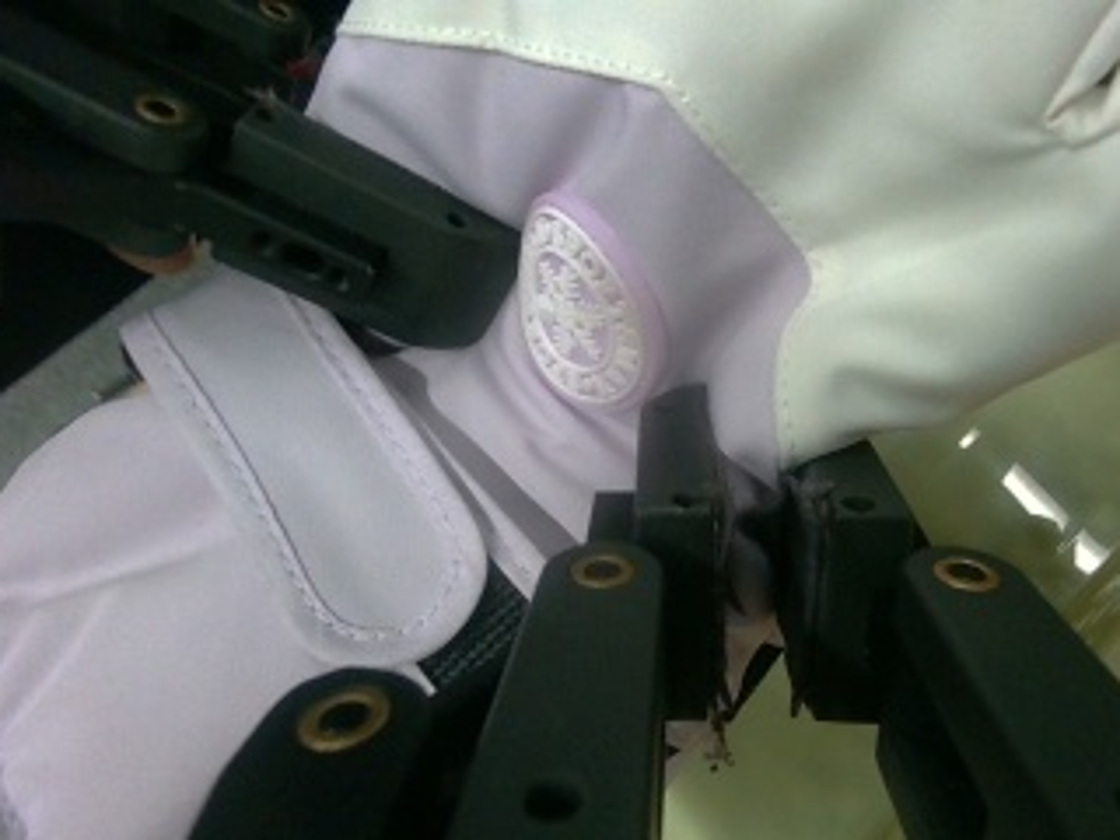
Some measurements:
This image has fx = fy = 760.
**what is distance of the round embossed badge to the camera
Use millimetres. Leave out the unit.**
90

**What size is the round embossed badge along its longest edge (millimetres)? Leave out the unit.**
26

